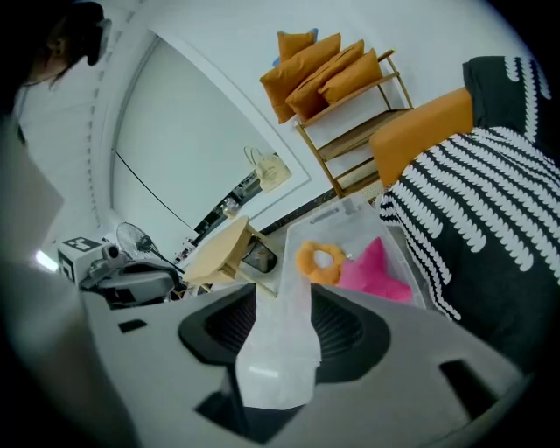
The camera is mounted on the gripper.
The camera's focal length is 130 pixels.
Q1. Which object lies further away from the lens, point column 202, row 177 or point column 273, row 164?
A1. point column 202, row 177

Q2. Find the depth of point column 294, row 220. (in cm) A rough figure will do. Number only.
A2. 133

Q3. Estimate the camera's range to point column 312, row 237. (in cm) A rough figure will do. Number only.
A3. 77

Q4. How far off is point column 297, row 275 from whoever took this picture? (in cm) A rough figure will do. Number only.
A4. 60

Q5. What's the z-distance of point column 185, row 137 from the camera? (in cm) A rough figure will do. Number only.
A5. 103

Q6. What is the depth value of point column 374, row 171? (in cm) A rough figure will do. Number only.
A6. 91

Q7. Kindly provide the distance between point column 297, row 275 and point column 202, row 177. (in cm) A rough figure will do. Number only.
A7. 138

